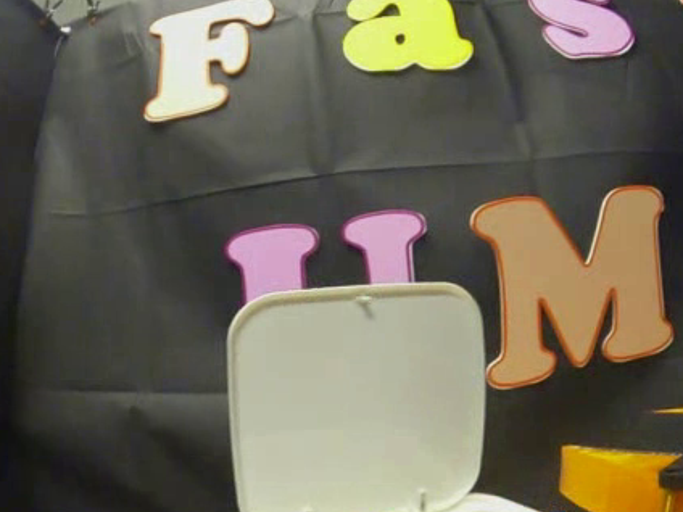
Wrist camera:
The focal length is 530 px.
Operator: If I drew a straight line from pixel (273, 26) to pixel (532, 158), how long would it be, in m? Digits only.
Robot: 0.54
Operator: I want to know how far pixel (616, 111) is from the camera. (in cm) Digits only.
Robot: 72
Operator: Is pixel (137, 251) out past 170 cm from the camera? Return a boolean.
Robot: false
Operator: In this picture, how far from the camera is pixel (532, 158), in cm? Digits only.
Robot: 74
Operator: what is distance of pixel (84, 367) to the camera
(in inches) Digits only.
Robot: 30
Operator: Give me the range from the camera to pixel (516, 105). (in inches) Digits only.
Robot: 30
